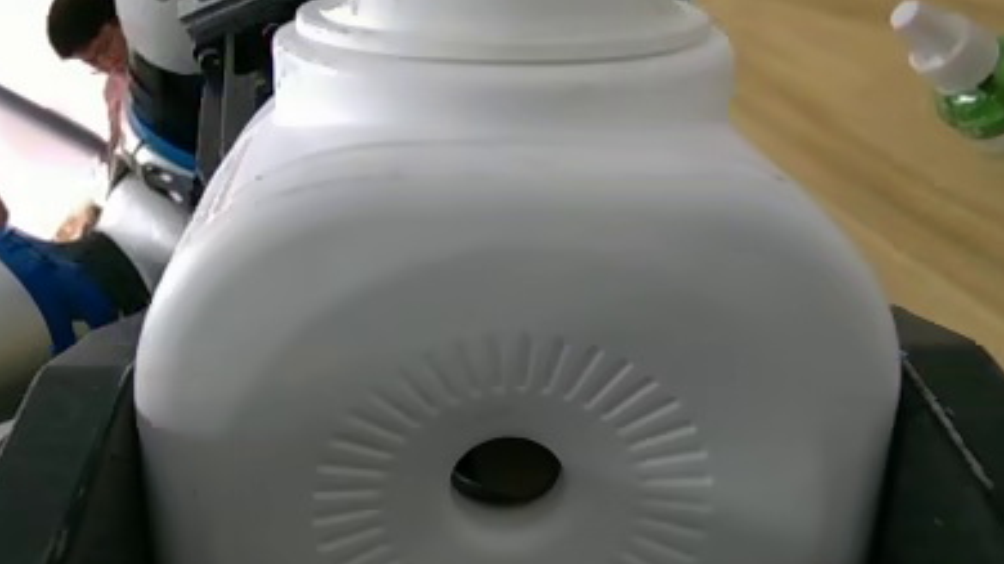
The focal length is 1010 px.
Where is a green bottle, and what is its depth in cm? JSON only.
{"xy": [1002, 91], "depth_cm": 38.7}
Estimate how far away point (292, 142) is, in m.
0.074
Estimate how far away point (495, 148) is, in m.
0.070
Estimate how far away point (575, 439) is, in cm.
7.4
